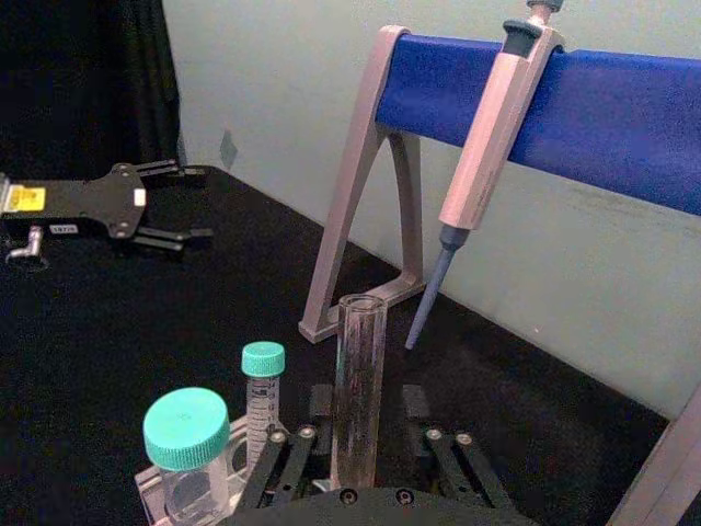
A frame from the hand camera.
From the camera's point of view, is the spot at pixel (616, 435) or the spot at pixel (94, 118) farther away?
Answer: the spot at pixel (94, 118)
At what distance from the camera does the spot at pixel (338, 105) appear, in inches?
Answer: 21.9 inches
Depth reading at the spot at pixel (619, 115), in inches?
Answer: 8.9 inches
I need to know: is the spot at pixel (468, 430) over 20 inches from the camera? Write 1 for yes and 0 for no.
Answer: 0
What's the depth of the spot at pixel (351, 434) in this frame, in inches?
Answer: 6.3 inches
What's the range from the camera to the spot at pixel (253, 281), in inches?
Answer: 20.1 inches
